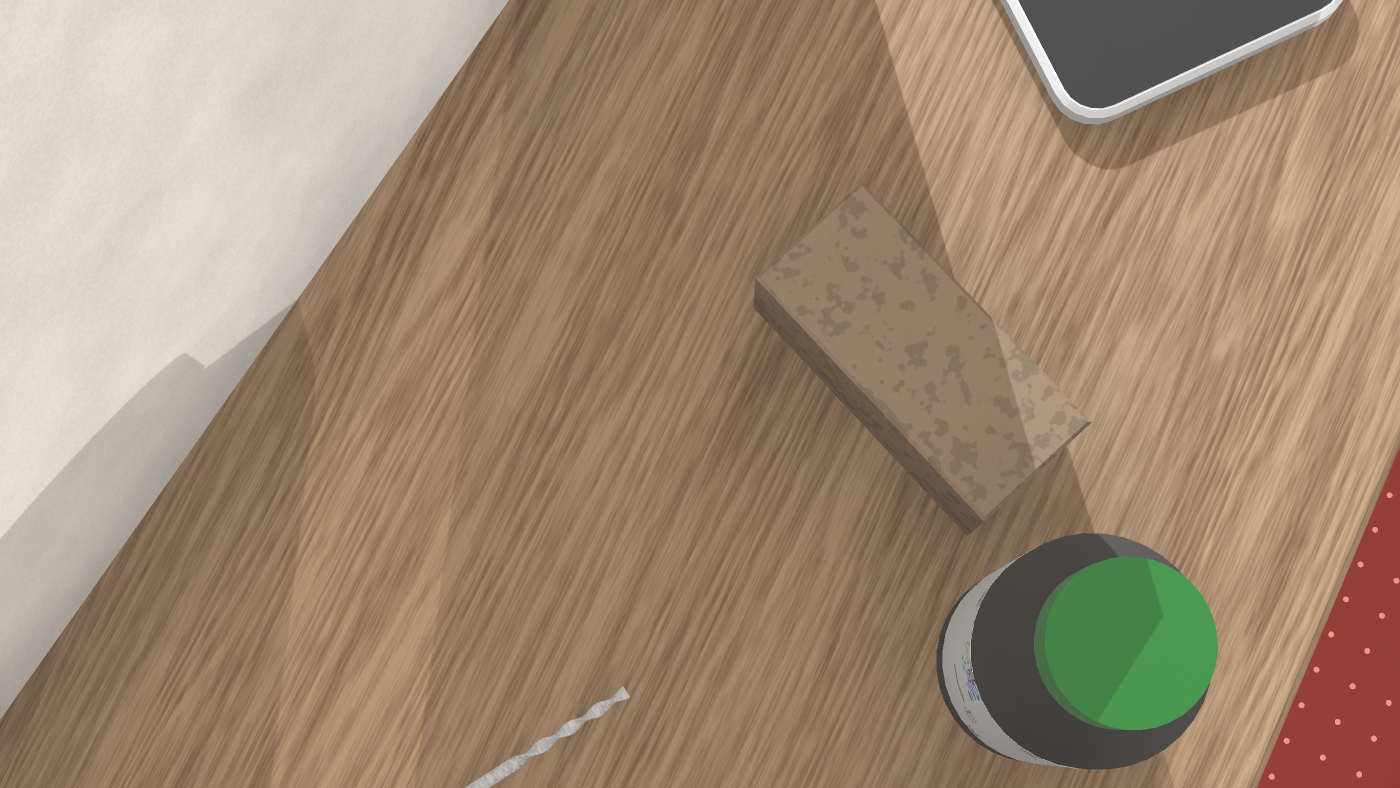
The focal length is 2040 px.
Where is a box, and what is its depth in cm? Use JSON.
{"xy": [916, 359], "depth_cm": 44.5}
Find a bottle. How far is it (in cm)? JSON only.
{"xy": [1078, 654], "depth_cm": 35.4}
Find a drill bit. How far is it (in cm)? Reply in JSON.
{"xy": [546, 742], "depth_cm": 46.4}
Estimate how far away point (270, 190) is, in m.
0.426
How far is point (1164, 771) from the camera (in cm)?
46.4
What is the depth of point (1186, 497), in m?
0.474
